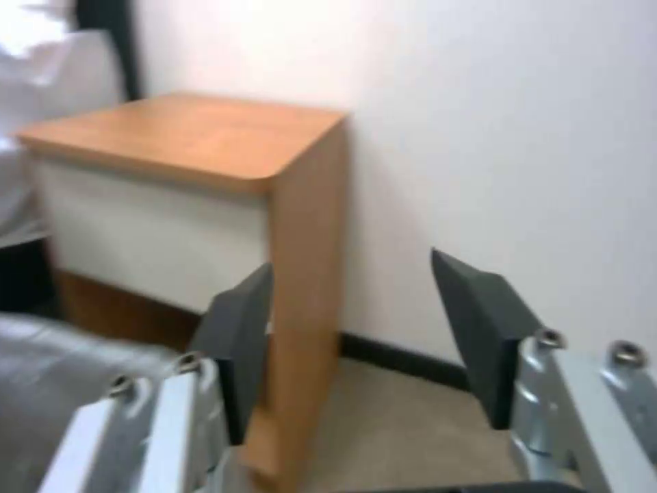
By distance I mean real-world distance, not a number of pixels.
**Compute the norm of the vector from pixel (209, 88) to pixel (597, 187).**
~751 millimetres

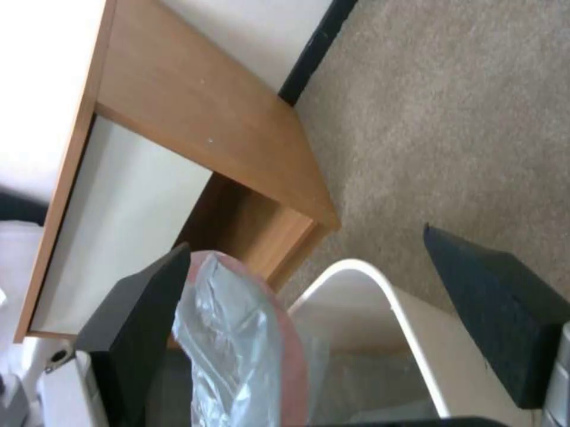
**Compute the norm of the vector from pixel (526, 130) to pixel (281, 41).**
~500 millimetres

